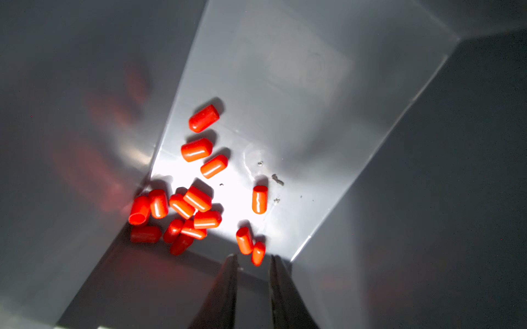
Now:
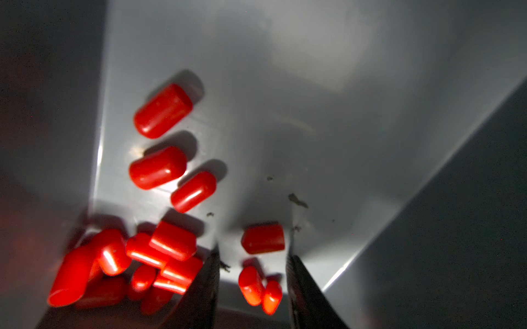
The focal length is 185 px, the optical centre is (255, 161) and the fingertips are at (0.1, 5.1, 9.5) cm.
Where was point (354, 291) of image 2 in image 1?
[317, 259]
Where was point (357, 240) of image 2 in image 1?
[317, 213]
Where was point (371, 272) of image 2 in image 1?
[328, 243]
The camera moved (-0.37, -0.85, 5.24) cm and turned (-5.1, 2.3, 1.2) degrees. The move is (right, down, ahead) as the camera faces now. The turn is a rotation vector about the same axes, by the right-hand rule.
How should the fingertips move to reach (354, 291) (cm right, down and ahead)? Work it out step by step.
In image 1: (317, 259)
Lens distortion: small
With the camera's turn undone = (317, 259) rotated by (5.1, -2.3, -1.2) degrees = (308, 237)
Shift in y = 237 - 291 = -54 px
Pixels from centre = 237 - 161 = 76 px
Depth = (focal length * move down - pixels from centre * move ahead) / shift = (185 * (-0.85) - 76 * 5.24) / (-54) = (-157.25 - 398.24) / (-54) = -555.49 / (-54) = 10.3 cm
Right of the camera: about 5.5 cm
Down from the camera: about 6.8 cm
From the fingertips = (right, down, depth) - fingertips = (5.5, 6.8, 10.3) - (0.1, 5.1, 9.5) = (5.4, 1.7, 0.8) cm
Would closing now pinch that exact spot? no
